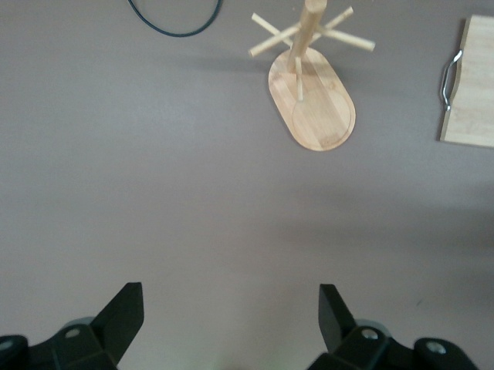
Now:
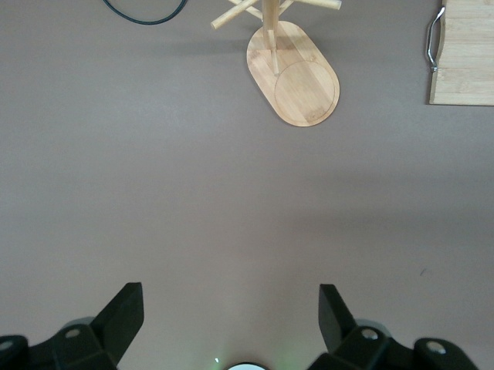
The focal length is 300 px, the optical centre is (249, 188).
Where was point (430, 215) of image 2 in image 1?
[431, 248]
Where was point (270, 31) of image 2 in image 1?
[297, 58]
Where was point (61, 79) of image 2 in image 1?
[82, 80]
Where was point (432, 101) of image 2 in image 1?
[443, 138]
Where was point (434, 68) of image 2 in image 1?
[447, 108]
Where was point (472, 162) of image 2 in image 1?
[475, 200]
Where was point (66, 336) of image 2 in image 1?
on the gripper
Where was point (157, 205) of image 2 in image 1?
[165, 213]
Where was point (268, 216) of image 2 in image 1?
[274, 234]
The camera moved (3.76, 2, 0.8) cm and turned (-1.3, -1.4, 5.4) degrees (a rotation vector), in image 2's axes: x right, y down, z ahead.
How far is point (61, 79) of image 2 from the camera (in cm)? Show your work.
Same point in image 1: (82, 80)
Lens distortion: small
Corrected for the turn = (82, 80) rotated by (1.3, 1.4, -5.4) degrees = (81, 90)
Shift in x = 81 - 61 = 20 px
Pixels from centre = 81 - 249 = -168 px
Depth = (focal length · move right - pixels from centre · move ahead) / shift = (300 · 3.76 - (-168) · 0.8) / 20 = (1128 - (-134.4)) / 20 = 1262.4 / 20 = 63.1 cm
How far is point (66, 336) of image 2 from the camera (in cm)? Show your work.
Same point in image 1: it moves with the camera, so can't triangulate
Estimated depth ≈ 10.2 cm
